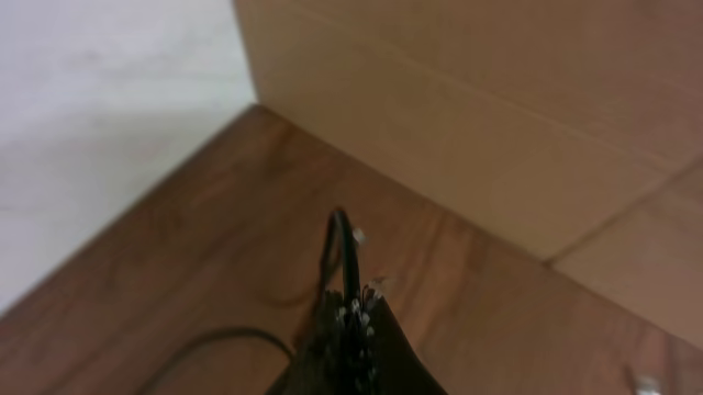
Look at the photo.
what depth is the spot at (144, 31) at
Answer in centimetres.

30.7 centimetres.

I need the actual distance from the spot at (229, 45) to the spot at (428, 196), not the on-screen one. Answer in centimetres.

28.3 centimetres.

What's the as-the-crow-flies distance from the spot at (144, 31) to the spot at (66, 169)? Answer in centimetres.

13.8 centimetres.

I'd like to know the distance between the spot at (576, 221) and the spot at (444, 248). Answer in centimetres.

12.8 centimetres.

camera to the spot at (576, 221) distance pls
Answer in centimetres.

31.8 centimetres.

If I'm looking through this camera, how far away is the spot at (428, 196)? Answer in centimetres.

41.5 centimetres.

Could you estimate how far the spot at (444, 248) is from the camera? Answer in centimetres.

39.1 centimetres.

